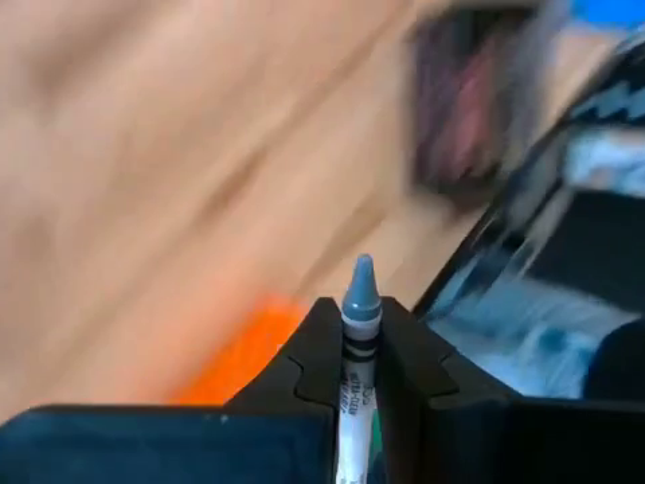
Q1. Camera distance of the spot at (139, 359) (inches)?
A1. About 10 inches.

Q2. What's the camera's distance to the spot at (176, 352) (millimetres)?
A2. About 277 millimetres.

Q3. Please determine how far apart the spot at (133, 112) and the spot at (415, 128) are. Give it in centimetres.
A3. About 22 centimetres.

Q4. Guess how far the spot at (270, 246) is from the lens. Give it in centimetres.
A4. About 30 centimetres.

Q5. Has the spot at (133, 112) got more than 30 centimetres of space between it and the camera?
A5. Nope.

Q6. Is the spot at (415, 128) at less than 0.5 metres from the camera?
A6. Yep.

